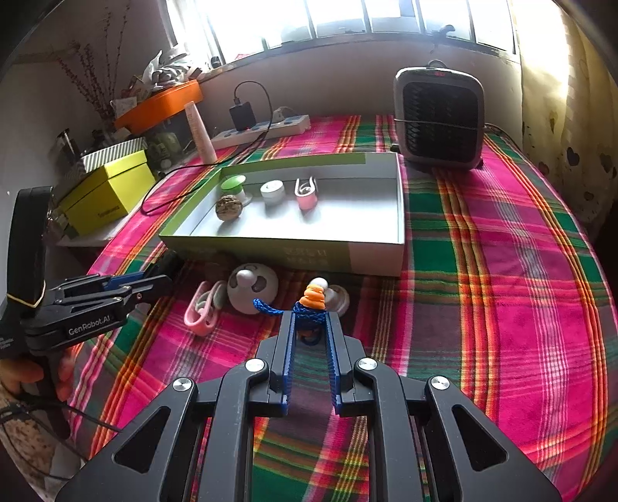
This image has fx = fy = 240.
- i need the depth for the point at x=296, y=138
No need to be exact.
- It's about 43 cm away.
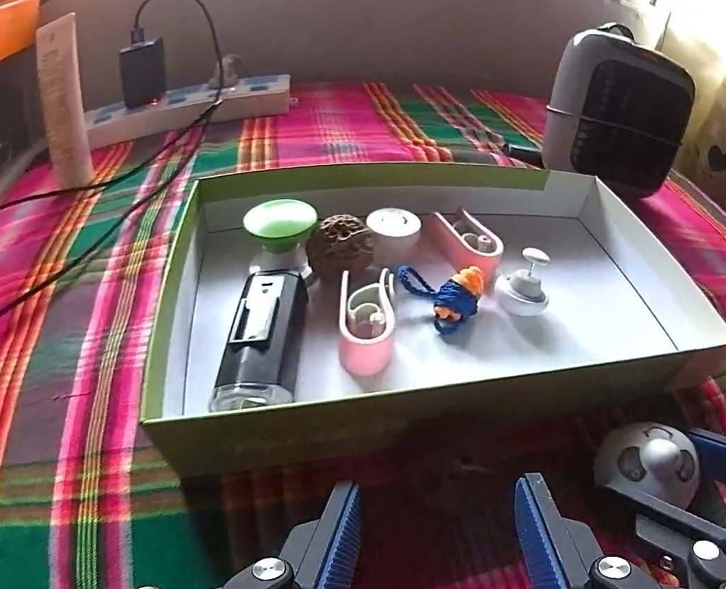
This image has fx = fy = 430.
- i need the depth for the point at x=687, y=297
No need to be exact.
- It's about 18 cm away.
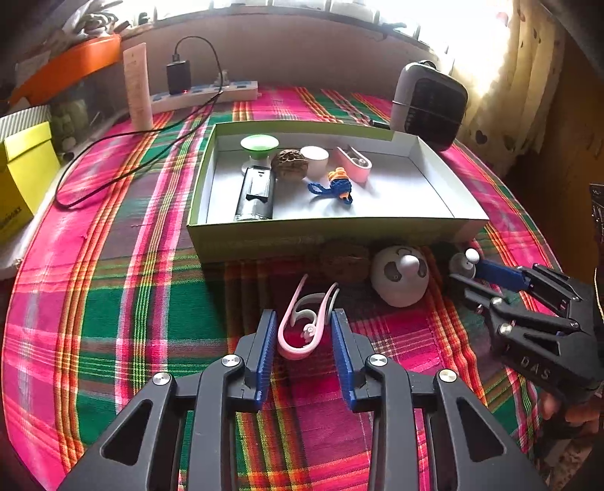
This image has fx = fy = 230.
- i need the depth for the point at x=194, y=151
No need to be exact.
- It's about 22 cm away.
